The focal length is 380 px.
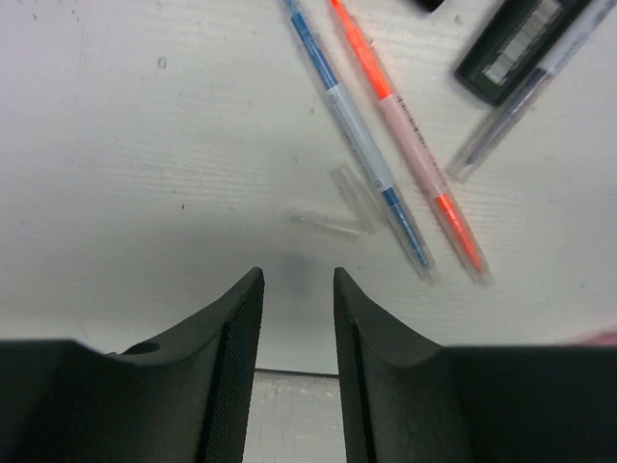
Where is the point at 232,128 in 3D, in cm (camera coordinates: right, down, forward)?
(-3.5, -4.6, 16.3)

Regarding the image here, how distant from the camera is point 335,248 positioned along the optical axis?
178mm

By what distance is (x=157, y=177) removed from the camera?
0.169m

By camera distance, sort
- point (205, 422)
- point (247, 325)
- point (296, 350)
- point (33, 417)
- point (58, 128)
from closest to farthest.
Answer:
point (33, 417)
point (205, 422)
point (247, 325)
point (58, 128)
point (296, 350)

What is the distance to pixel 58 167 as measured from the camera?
0.552 ft

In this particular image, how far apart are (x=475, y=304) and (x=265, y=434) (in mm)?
133

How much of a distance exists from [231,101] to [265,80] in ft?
0.055

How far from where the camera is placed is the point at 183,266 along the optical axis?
182 millimetres

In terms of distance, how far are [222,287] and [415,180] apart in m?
0.105

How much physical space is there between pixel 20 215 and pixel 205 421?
16.3cm

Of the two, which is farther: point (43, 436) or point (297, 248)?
point (297, 248)

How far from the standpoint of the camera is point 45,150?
0.166 metres

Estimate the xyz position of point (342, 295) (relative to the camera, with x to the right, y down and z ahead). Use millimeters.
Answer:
(9, 19, 117)

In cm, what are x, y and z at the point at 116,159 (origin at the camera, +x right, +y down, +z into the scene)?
(-8.9, -3.3, 16.7)

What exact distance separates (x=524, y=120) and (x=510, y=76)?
0.025 meters

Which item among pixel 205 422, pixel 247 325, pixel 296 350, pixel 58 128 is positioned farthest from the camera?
pixel 296 350

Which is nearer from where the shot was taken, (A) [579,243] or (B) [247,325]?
(B) [247,325]

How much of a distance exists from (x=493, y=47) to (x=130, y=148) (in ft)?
0.508

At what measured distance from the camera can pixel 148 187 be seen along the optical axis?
170 millimetres

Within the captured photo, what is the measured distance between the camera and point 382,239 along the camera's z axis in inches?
6.95

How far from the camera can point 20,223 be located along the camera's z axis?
17.6cm

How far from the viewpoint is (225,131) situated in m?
0.163

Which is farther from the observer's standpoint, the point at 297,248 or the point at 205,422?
the point at 297,248
